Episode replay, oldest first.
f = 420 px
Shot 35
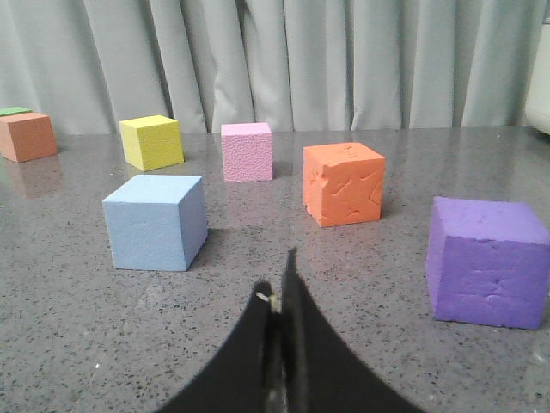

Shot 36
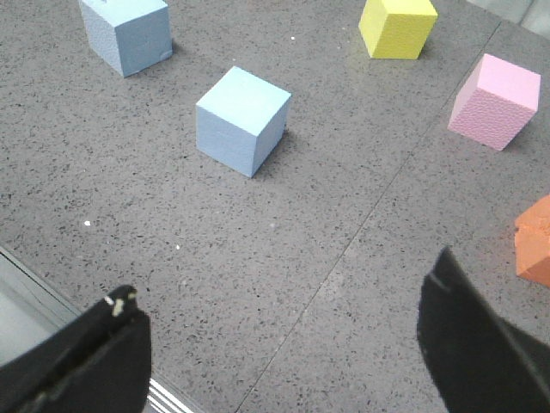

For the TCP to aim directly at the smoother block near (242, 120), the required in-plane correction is 3 cm to the left and 1 cm up.
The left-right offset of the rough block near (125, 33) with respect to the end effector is 14 cm to the left.
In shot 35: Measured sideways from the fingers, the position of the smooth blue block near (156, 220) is 9 cm to the left.
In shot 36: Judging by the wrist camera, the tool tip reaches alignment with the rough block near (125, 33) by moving up.
